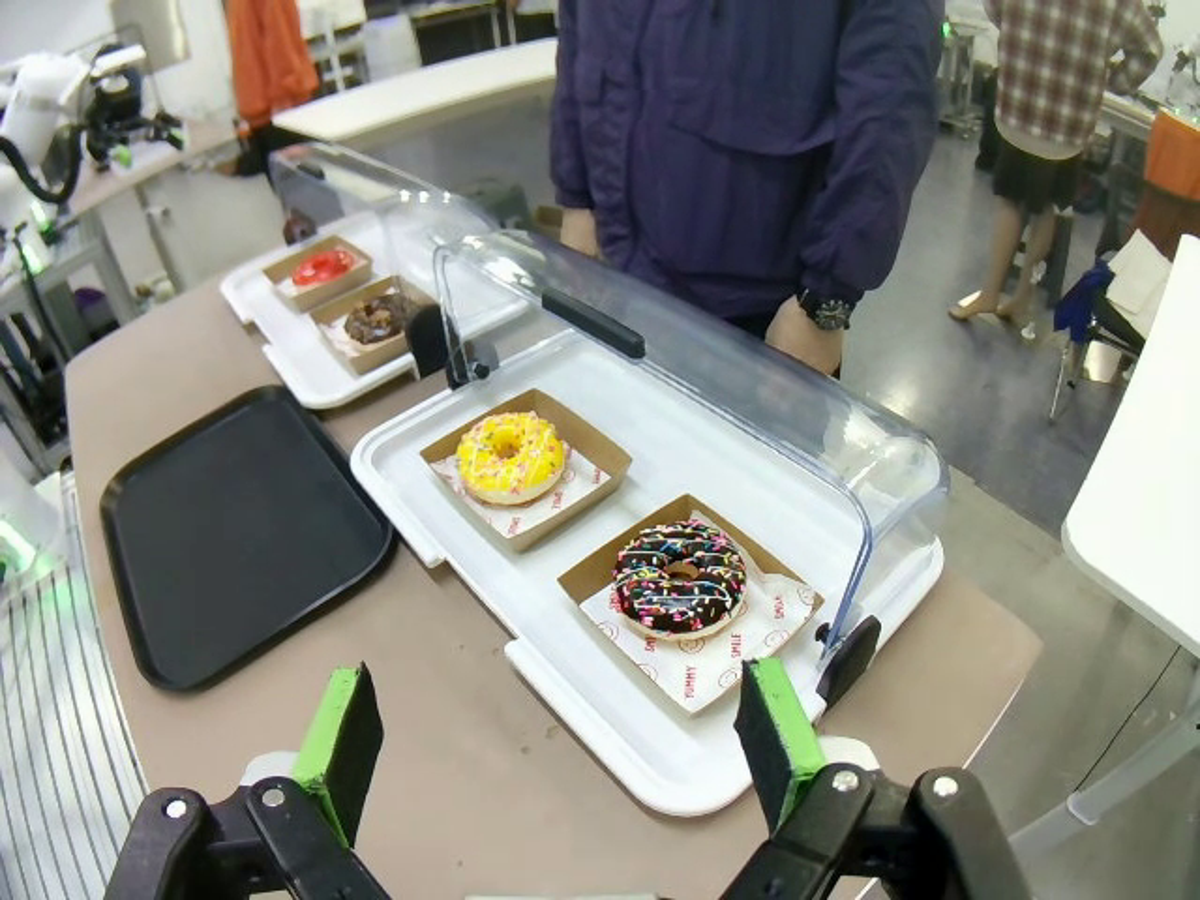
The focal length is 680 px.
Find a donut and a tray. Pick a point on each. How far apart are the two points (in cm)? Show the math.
Donut: at (681, 572), depth: about 45.9 cm
Tray: at (239, 525), depth: about 57.6 cm
Difference in the image plane: about 39.7 cm
Depth difference = 57.6 - 45.9 = 11.7 cm
Total distance = sqrt(difference in the image plane^2 + depth difference^2) = sqrt(39.7^2 + 11.7^2) = 41.4 cm
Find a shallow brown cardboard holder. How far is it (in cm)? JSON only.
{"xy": [585, 441], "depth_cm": 59.5}
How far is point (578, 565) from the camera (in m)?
0.481
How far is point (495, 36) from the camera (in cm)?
394.3
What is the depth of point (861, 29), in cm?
52.3
